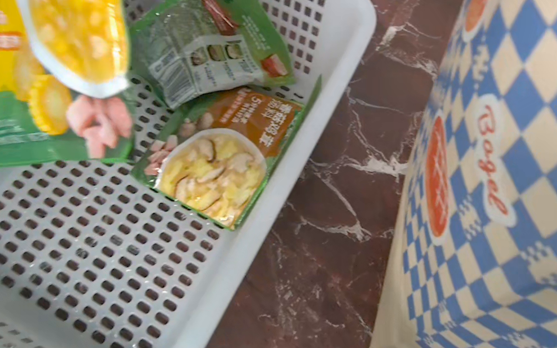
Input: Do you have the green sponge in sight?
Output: No.
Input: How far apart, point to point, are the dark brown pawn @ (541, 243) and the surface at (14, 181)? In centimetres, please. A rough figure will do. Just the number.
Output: No dark brown pawn visible.
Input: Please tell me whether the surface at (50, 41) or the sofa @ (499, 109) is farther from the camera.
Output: Can't see any sofa.
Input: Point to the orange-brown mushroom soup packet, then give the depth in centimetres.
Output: (222, 159), 32 centimetres
